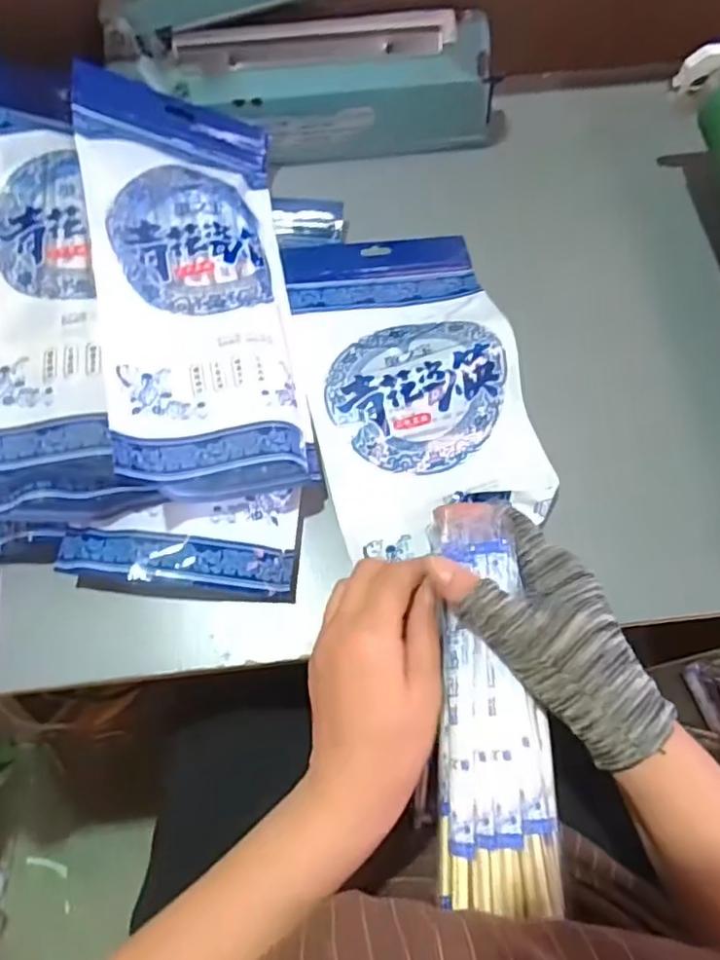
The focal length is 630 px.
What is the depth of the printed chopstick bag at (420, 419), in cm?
44.9
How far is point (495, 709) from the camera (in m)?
0.32
